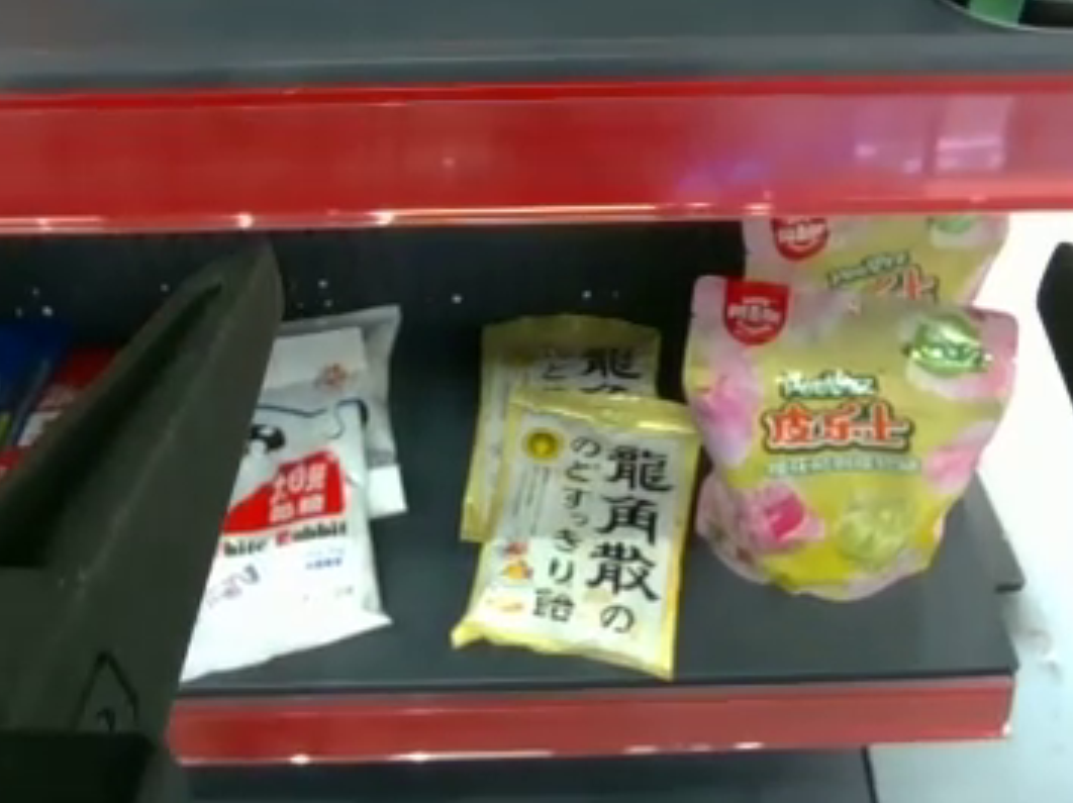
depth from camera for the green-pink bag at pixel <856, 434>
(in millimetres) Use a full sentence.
From where the picture was taken, the green-pink bag at pixel <856, 434> is about 544 mm away.

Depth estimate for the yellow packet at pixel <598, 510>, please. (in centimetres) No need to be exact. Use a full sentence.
Relative to the camera, the yellow packet at pixel <598, 510> sits at a depth of 63 cm.

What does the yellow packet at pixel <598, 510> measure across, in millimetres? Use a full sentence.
Width-wise, the yellow packet at pixel <598, 510> comes in at 116 mm.

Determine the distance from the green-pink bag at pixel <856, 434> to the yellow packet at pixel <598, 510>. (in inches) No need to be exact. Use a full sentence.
The distance from the green-pink bag at pixel <856, 434> to the yellow packet at pixel <598, 510> is 7 in.

